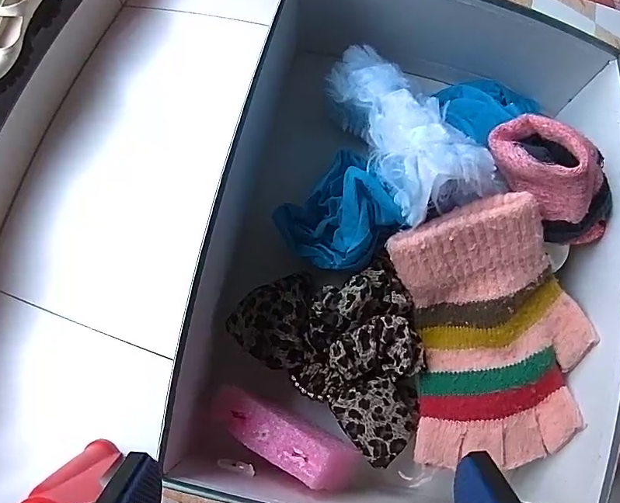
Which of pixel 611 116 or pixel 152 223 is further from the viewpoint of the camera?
pixel 152 223

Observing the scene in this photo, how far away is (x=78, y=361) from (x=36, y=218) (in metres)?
0.281

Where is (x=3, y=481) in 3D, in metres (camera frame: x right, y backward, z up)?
(-0.564, -0.661, -0.391)

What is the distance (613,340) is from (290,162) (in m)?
0.164

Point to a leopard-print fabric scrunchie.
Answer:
(343, 350)

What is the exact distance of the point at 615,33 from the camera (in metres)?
0.246

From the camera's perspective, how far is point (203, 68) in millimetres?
855

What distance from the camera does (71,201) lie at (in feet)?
2.570

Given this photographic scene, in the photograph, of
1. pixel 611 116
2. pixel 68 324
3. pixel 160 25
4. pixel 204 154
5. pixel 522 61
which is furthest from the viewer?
pixel 160 25

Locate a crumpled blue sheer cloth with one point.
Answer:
[335, 218]

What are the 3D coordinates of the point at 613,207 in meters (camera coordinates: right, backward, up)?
(0.132, -0.179, 0.025)

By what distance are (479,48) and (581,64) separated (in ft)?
0.179

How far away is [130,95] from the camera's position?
0.841m

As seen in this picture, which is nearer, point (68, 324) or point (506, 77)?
point (506, 77)

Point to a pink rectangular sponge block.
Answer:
(292, 439)

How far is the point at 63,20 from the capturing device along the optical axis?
0.836 m

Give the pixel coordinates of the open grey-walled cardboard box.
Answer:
(242, 179)

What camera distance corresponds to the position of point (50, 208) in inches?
30.71

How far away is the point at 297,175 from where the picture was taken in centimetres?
22.5

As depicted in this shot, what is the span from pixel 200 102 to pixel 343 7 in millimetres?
660

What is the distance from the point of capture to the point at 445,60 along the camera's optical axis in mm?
239
